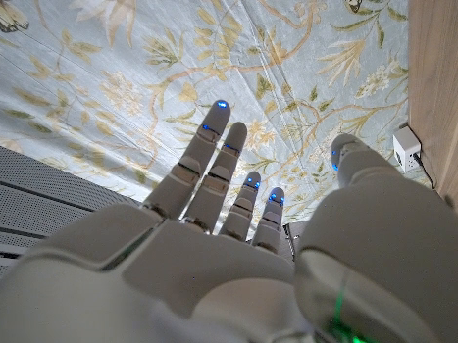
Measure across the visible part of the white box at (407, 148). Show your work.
Physical size: about 14.3 cm
Opposite edges: (404, 126), (410, 170)
Size in the image = sqrt((410 - 404)^2 + (170 - 126)^2) = 44 px
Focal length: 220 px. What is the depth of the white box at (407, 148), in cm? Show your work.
Distance from the camera = focal length * physical size / size in the image = 220 * 14.3 / 44 = 71.5 cm
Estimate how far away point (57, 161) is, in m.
0.539
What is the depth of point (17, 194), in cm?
105.7
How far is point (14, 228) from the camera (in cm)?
100.0
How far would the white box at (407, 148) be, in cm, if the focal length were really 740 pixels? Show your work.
Distance from the camera = focal length * physical size / size in the image = 740 * 14.3 / 44 = 240.5 cm
